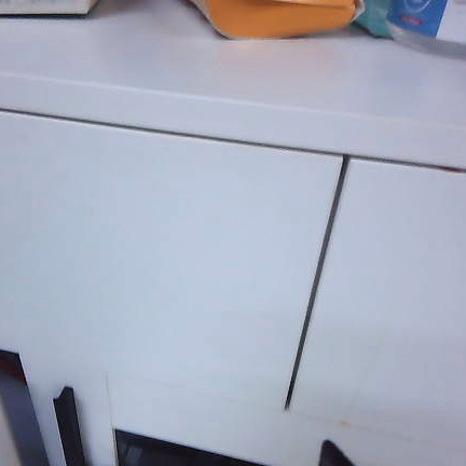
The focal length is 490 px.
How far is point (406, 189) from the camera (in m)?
0.22
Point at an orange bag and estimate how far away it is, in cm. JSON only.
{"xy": [235, 18], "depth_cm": 27.6}
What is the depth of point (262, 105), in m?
0.21
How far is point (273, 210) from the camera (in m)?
0.24
